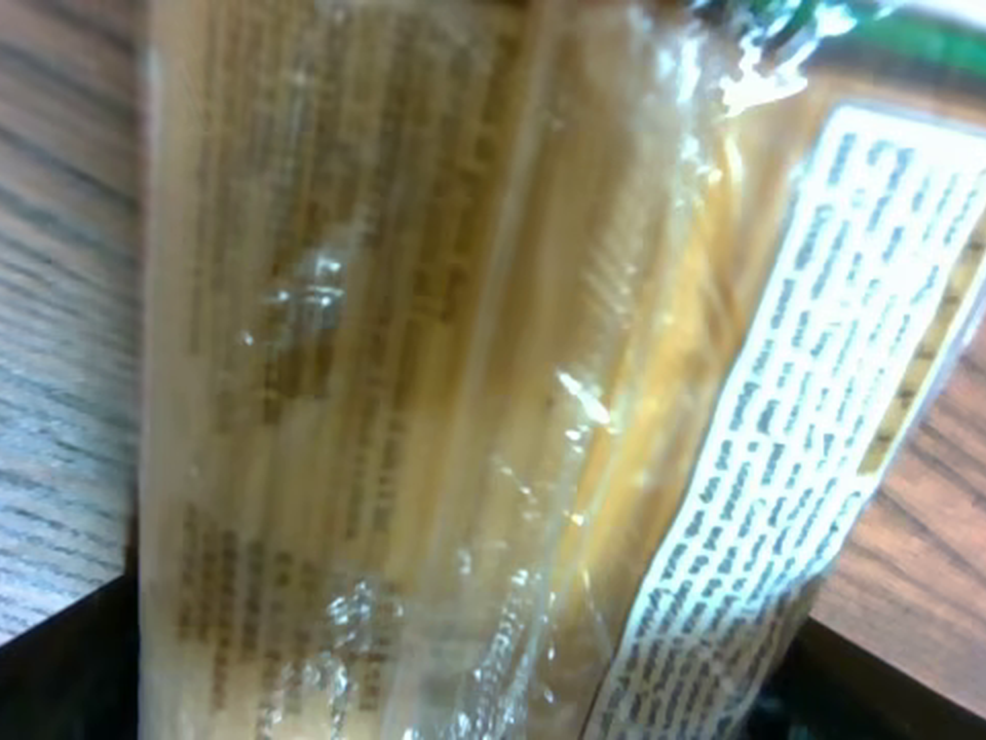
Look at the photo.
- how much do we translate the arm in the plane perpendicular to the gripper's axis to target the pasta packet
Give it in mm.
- Move 15 millimeters right and 55 millimeters up.
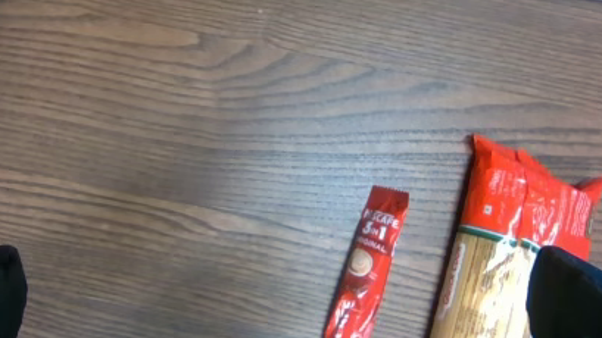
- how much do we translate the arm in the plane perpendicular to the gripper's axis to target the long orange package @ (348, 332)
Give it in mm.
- Move 50 millimeters right and 193 millimeters down.
